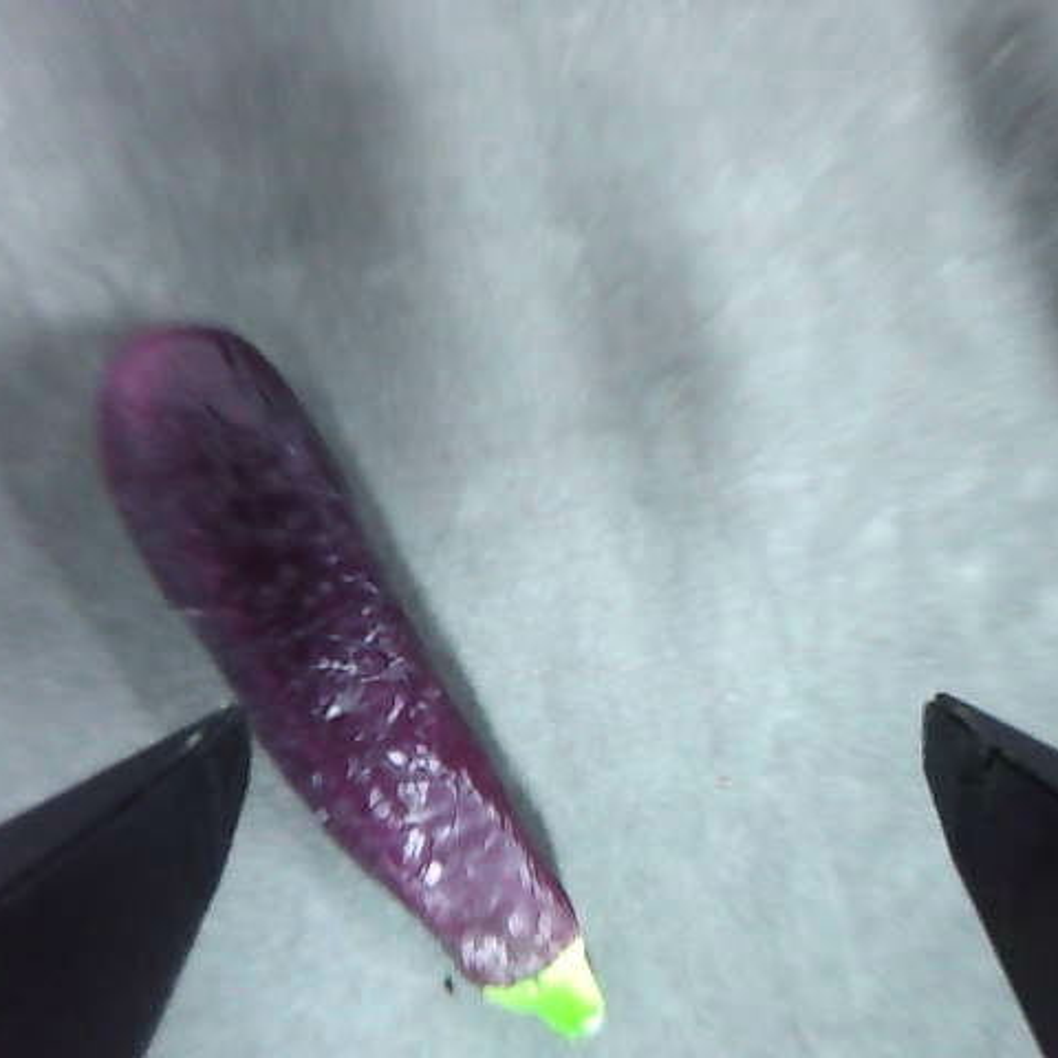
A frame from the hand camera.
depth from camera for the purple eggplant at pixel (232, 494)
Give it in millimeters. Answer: Around 190 mm
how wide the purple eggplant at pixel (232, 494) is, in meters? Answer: Around 0.04 m
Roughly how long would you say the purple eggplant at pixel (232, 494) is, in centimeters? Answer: Around 15 cm
